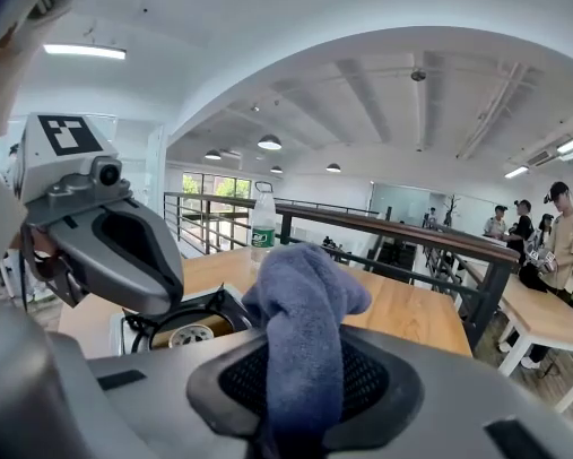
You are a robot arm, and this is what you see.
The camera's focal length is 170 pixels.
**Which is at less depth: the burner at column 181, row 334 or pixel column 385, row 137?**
The burner at column 181, row 334

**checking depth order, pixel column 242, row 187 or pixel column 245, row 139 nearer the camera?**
Pixel column 245, row 139

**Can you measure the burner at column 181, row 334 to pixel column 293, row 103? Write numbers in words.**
Four hundred sixty-eight centimetres

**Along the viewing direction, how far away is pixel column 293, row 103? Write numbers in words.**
Three hundred sixty-two centimetres

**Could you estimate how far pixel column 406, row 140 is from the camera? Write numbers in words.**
Four hundred thirty-five centimetres

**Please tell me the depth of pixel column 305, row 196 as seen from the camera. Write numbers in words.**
Six hundred ninety-seven centimetres

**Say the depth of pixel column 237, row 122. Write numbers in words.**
Four hundred seventy centimetres

